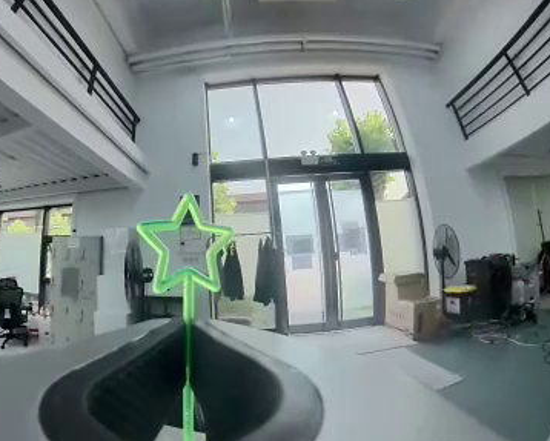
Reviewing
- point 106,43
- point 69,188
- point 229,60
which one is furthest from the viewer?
point 229,60

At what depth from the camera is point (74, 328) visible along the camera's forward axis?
87.17 inches

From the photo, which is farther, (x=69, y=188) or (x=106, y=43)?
(x=69, y=188)

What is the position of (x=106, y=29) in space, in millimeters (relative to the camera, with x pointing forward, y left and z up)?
(2219, 2285, 2949)

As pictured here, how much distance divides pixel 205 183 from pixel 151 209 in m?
0.900

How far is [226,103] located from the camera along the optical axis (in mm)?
3812

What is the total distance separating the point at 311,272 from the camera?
3.563 m

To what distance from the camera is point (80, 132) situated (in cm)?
156.9

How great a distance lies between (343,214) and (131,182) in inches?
127.28

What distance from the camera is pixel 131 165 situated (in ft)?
8.683

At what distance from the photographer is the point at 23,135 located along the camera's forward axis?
4.700ft

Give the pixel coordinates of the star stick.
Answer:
[186,363]

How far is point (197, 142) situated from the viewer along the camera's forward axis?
3.349m

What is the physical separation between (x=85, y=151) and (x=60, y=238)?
1.600 meters

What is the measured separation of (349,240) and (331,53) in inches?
132.56

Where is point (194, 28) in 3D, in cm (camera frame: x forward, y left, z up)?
(354.9, 130.0, 379.9)

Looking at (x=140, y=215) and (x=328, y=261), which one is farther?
(x=328, y=261)

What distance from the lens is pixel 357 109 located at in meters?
4.232
